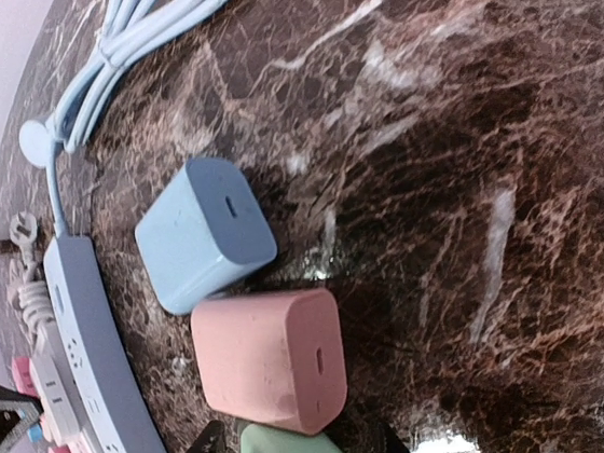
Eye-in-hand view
If a photographer sorted just the white power strip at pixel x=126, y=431 and the pink socket block at pixel x=268, y=349 into near and far layers, would the white power strip go in the background or the foreground?
Answer:
The background.
If I exchange the positions of the pink socket block at pixel x=268, y=349 and the white power strip, which way does the white power strip travel in this photo, right or left?
Answer:
Right.
In the camera image, which side of the white power strip, left or right, is the one nearer the gripper?
Answer:
Right.
With only the camera's flash as light, would the white power strip receive more flash light than the pink socket block at pixel x=268, y=349?
Answer:
No.
When handing tools across in bottom-to-top image order, which of the pink socket block at pixel x=268, y=349 or the white power strip passes over first?
Answer:
The white power strip.
Calling sorted(objects, key=lambda o: o.y) on pixel coordinates with y pointing down, which is first, the pink socket block at pixel x=268, y=349 or the white power strip?
Answer:
The pink socket block.
